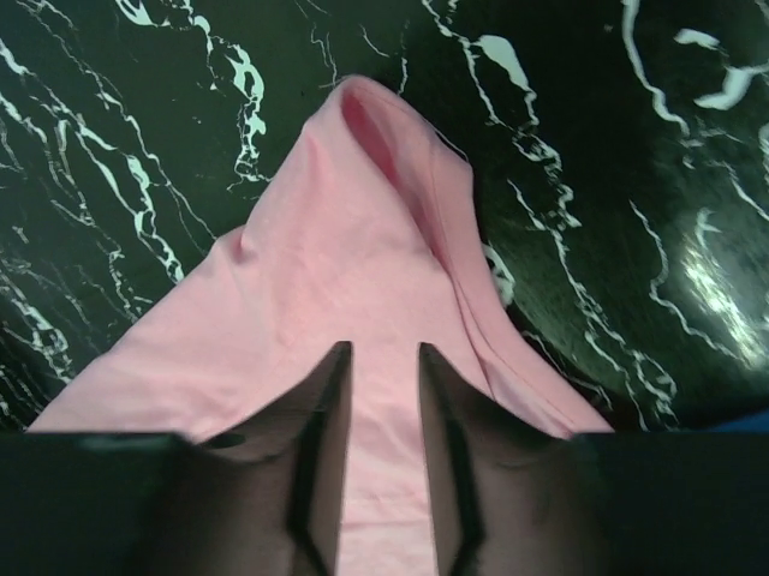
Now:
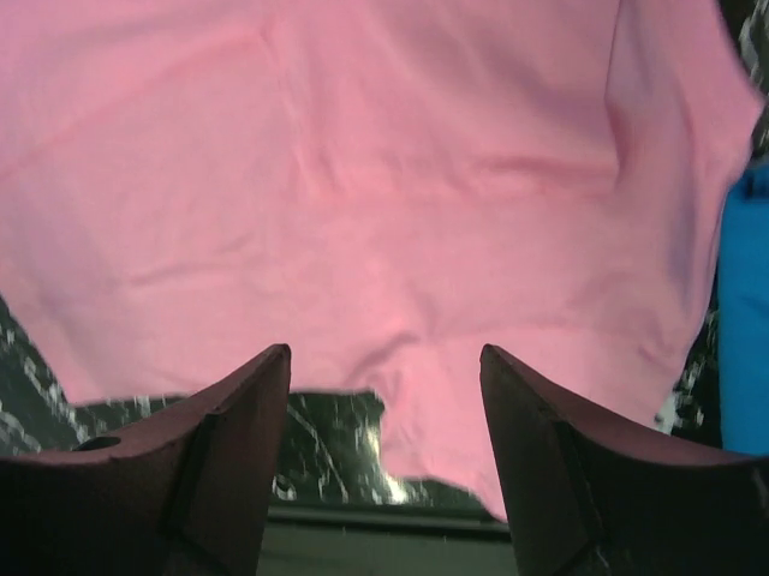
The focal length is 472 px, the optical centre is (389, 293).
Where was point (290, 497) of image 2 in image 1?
out of view
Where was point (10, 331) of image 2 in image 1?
out of view
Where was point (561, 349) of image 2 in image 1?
out of view
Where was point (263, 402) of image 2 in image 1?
on the gripper
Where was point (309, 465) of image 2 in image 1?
out of view
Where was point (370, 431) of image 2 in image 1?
out of view
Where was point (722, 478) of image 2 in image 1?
on the gripper
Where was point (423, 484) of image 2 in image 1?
out of view
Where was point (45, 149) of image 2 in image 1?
hidden
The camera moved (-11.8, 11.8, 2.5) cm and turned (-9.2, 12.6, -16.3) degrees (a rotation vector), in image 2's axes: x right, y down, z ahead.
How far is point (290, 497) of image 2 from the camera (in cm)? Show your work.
In image 1: out of view, so can't triangulate
Depth ≈ 47.8 cm
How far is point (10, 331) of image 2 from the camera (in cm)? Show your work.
In image 1: out of view, so can't triangulate
Depth ≈ 52.0 cm
